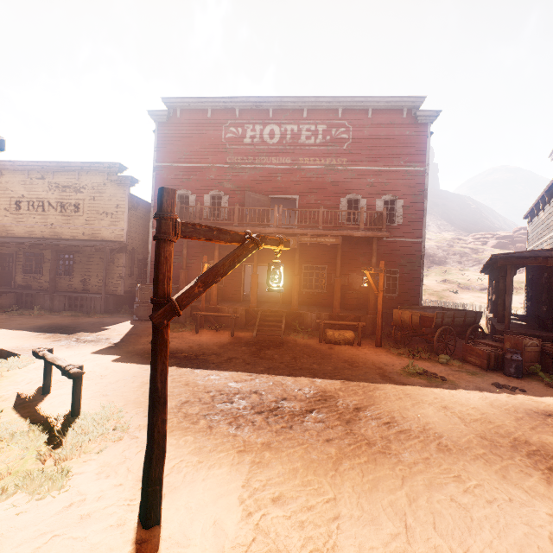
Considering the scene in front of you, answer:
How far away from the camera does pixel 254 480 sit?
345 centimetres

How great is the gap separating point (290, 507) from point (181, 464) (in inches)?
61.3

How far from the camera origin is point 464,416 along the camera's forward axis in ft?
17.9

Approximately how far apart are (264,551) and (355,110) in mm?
18561

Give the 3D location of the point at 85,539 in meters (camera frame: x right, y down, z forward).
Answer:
(-1.79, 2.47, 2.60)

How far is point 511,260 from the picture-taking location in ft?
33.2

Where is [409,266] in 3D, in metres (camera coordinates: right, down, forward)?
(7.46, -0.56, 15.55)

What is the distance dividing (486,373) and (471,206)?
3375 inches

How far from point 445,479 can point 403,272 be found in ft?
43.3

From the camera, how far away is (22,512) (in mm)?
2830

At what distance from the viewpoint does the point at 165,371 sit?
280 cm

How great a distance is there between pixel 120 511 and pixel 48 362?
3.30 metres

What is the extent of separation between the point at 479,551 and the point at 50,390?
7.12m

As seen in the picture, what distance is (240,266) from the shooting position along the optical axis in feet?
53.6

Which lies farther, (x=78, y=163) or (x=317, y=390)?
(x=78, y=163)

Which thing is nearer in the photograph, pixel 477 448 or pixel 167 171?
pixel 477 448

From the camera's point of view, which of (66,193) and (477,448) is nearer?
(477,448)

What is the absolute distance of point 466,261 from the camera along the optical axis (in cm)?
4697

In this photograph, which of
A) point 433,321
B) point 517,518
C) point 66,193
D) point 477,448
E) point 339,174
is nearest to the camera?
point 517,518

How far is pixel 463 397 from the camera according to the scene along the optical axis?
21.0ft

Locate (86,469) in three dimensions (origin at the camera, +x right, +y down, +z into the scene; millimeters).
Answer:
(-2403, 2447, 3504)

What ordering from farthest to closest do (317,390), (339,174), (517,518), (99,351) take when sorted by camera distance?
1. (339,174)
2. (99,351)
3. (317,390)
4. (517,518)

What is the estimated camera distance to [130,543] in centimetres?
259
